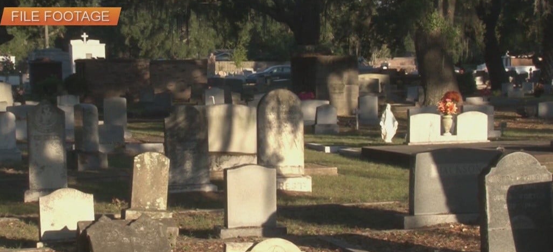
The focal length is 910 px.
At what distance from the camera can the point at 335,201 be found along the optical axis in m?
12.8

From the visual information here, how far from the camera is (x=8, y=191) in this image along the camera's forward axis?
46.6ft

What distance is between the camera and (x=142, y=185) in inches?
423

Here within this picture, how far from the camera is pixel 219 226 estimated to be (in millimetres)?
10035

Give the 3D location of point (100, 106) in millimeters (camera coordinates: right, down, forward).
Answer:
(-6694, -760, 34821)

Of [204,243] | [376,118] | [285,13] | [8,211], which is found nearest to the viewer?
[204,243]

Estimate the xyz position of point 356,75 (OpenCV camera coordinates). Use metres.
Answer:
(2.55, -1.62, 29.10)

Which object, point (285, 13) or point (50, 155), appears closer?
point (50, 155)

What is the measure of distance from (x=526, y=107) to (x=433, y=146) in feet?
33.0

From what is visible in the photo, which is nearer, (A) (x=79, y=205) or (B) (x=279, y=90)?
(A) (x=79, y=205)

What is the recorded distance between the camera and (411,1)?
24009 mm

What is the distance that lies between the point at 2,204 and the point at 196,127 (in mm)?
2990

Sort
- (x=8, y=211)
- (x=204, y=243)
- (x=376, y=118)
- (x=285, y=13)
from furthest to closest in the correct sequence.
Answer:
1. (x=285, y=13)
2. (x=376, y=118)
3. (x=8, y=211)
4. (x=204, y=243)

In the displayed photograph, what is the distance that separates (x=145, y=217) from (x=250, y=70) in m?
64.7

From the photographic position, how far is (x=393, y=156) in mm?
16799

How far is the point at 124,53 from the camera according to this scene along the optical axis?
241 ft

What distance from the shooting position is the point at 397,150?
17.1 metres

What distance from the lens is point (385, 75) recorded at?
3719 cm

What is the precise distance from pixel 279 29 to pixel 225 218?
60686 mm

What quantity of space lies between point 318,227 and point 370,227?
61 cm

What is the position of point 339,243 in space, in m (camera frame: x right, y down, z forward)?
(0.64, 1.19, 9.21)

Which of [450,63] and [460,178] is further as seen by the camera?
[450,63]

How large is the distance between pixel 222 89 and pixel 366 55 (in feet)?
38.8
